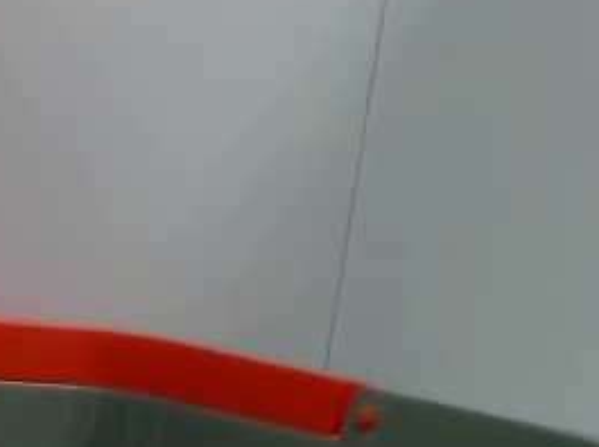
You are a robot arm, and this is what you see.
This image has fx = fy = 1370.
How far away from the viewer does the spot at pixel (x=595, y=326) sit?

877 mm

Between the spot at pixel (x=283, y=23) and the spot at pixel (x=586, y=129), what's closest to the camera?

the spot at pixel (x=283, y=23)

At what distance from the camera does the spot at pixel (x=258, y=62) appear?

640 mm

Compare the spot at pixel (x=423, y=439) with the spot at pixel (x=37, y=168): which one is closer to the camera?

the spot at pixel (x=423, y=439)

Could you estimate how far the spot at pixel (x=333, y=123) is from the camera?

679 mm

